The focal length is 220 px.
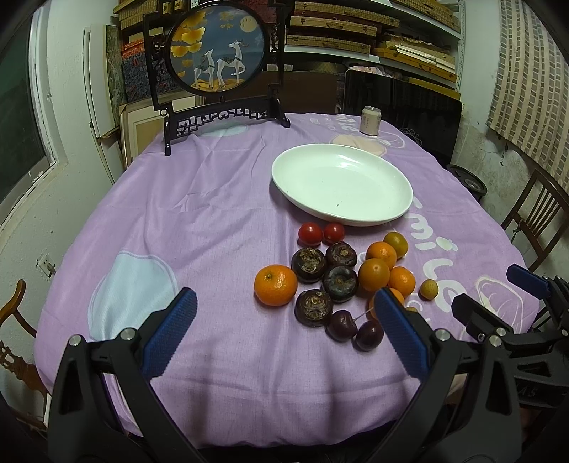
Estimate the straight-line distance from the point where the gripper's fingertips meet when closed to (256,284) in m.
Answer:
0.094

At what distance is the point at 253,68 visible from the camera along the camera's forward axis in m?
0.531

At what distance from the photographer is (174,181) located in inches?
15.85

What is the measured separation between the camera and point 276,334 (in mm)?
198

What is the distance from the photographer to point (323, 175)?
1.349 feet

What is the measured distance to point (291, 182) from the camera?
0.382 m

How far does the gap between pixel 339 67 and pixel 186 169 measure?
126.9 centimetres

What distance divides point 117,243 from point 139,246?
0.053 meters

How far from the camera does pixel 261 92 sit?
1.158 m

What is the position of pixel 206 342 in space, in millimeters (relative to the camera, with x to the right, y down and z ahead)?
(-77, 115, 185)

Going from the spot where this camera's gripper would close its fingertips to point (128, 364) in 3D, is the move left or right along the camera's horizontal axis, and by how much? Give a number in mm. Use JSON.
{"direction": "left", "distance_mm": 51}

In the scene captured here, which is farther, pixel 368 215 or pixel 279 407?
pixel 368 215

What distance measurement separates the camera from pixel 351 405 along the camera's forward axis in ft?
0.456

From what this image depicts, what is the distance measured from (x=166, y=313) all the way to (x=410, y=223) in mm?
363

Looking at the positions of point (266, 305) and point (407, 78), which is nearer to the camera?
point (266, 305)

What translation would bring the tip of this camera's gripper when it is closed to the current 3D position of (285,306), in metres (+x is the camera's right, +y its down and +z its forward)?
(0.001, 0.050, 0.091)

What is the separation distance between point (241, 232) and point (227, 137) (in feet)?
1.312

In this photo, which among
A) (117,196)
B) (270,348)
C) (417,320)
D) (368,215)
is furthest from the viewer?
(117,196)

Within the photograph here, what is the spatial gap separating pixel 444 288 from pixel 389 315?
0.746ft

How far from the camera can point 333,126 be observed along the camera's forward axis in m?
0.671

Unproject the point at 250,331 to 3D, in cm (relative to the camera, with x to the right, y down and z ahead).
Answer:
(-3.3, 10.5, 19.9)

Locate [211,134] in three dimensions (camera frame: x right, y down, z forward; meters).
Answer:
(-0.225, -0.283, 0.606)

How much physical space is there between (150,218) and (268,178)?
0.227m

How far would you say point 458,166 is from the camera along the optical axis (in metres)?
1.238

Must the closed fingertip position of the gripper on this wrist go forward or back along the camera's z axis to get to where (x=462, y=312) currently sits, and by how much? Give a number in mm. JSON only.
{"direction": "back", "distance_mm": 31}

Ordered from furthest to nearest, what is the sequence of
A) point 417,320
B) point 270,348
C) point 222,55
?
point 222,55, point 270,348, point 417,320

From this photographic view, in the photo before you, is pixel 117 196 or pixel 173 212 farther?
pixel 117 196
